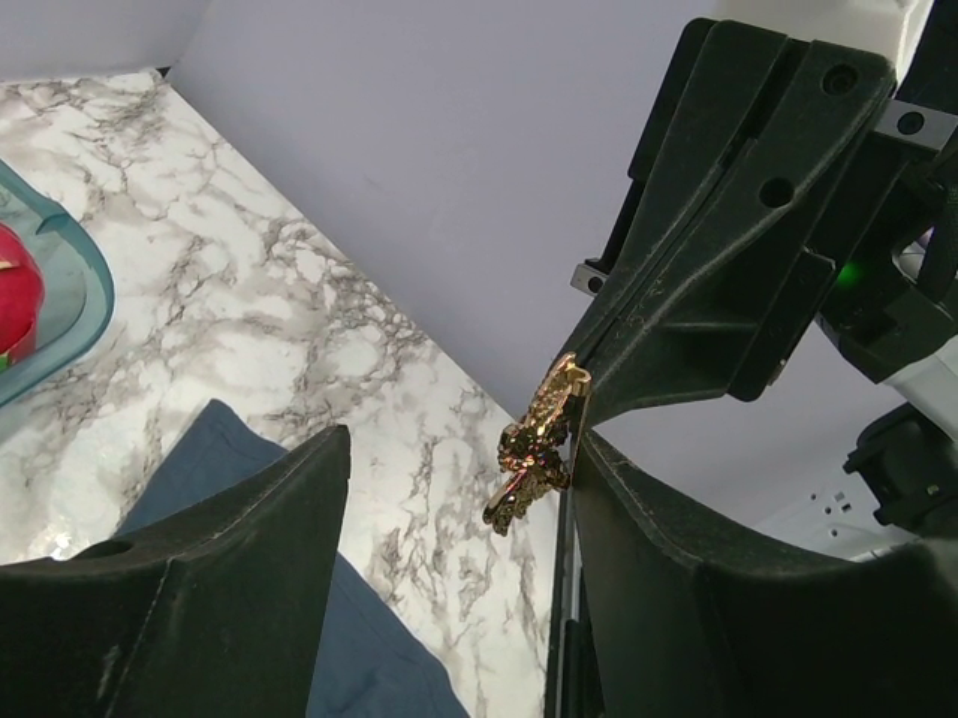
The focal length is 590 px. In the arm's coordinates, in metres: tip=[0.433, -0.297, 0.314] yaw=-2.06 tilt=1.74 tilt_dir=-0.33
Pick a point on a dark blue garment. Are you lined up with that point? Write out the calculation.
Dark blue garment: at (374, 669)
Where the gripper would land if lowered straight down: (458, 439)
Gap right in the picture ≈ 0.172 m, after correcting for the viewing angle (in raw pixels, the point is left of the landing spot)
Gap up in the picture ≈ 0.101 m, after correcting for the viewing angle (in raw pixels, the point is below the landing spot)
Picture right, in the arm's axes = (cos(yaw), sin(yaw)) = (cos(-2.06), sin(-2.06)) = (-0.470, -0.883)
Picture up, in the arm's axes = (-sin(yaw), cos(yaw)) = (0.883, -0.470)
Move = gap right × picture right + gap up × picture up = 0.172 × (-0.470, -0.883) + 0.101 × (0.883, -0.470) = (0.008, -0.199) m
Goal = tip + move = (0.433, -0.297) + (0.008, -0.199) = (0.441, -0.496) m
Distance to move = √(0.008² + (-0.199)²) = 0.199 m
Lined up (within 0.02 m)? 0.199 ≥ 0.02, so no
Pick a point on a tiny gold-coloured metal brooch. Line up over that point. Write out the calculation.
Tiny gold-coloured metal brooch: at (530, 445)
Where the gripper would land if lowered straight down: (458, 439)
Gap right in the picture ≈ 0.000 m
Gap up in the picture ≈ -0.021 m
Picture right, in the arm's axes = (cos(yaw), sin(yaw)) = (cos(-2.06), sin(-2.06)) = (-0.470, -0.883)
Picture up, in the arm's axes = (-sin(yaw), cos(yaw)) = (0.883, -0.470)
Move = gap right × picture right + gap up × picture up = 0.000 × (-0.470, -0.883) + (-0.021) × (0.883, -0.470) = (-0.019, 0.010) m
Goal = tip + move = (0.433, -0.297) + (-0.019, 0.010) = (0.414, -0.287) m
Distance to move = √((-0.019)² + 0.010²) = 0.021 m
Lined up before moving (within 0.02 m)? 0.021 ≥ 0.02, so no
